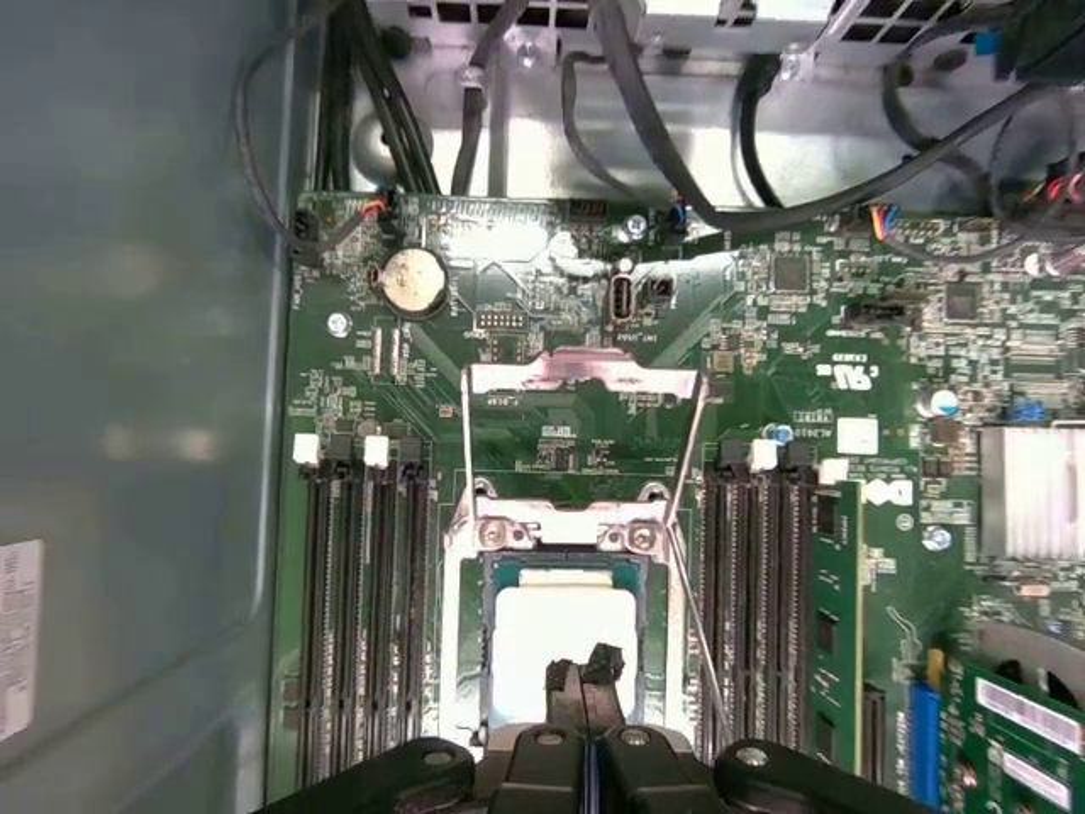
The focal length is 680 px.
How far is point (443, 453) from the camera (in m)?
0.215
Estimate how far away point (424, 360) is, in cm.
21.7
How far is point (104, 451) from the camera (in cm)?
12.6
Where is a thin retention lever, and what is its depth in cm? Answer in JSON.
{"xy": [685, 467], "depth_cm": 21.4}
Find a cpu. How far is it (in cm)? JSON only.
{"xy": [560, 633], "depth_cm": 20.4}
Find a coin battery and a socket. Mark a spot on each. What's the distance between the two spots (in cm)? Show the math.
Coin battery: at (411, 280), depth ~ 21.2 cm
Socket: at (560, 535), depth ~ 20.8 cm
Difference in the image plane ~ 9.2 cm
Depth difference = 21.2 - 20.8 = 0.4 cm
Straight-line distance = sqrt(difference in the image plane**2 + depth difference**2) = sqrt(9.2**2 + 0.4**2) = 9.2 cm
